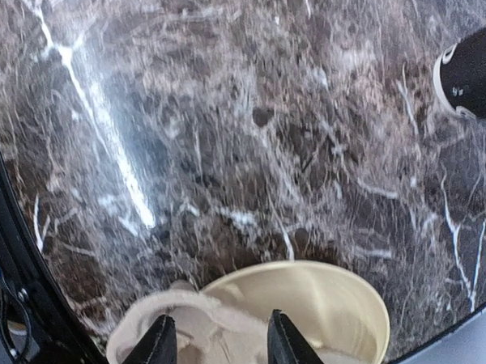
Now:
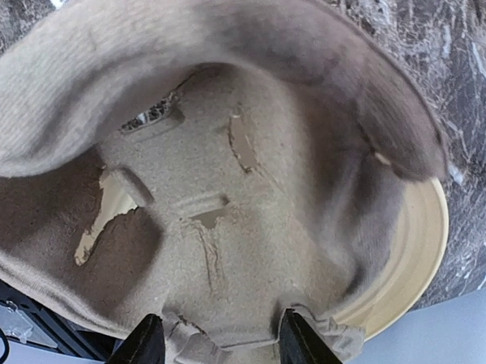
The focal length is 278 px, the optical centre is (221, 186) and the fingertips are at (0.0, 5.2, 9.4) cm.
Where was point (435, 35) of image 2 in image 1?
[329, 190]
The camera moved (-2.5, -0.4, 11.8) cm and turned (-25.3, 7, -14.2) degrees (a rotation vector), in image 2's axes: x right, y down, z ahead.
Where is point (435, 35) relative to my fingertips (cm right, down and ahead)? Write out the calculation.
Match in image 1: (329, 190)
Lens distortion: too large to triangulate
Estimated depth: about 8.2 cm
Right of the camera: about 9.1 cm
Down from the camera: about -6.5 cm
From the fingertips = (right, down, depth) - fingertips = (9.1, -6.5, 8.2) - (0.0, 5.2, 9.4) = (9.1, -11.7, -1.2) cm
Between the fingers? no
